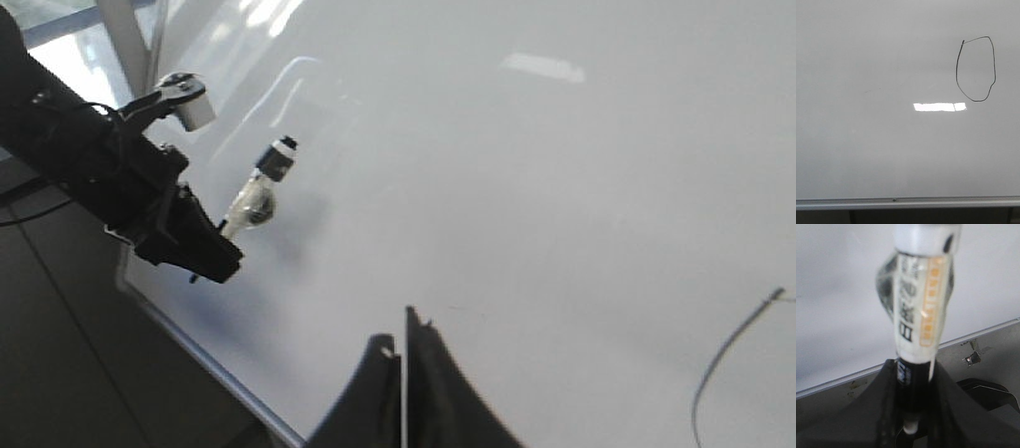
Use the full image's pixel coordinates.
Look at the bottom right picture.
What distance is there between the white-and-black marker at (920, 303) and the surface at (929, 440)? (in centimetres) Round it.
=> The distance is about 6 cm.
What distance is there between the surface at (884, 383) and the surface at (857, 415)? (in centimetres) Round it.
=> The distance is about 2 cm.
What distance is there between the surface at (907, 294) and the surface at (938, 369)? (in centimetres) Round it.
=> The distance is about 5 cm.
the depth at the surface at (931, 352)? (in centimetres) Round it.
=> It's roughly 8 cm from the lens.
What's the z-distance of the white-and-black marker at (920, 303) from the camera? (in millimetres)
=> Its depth is about 70 mm.
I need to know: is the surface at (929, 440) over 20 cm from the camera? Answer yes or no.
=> no
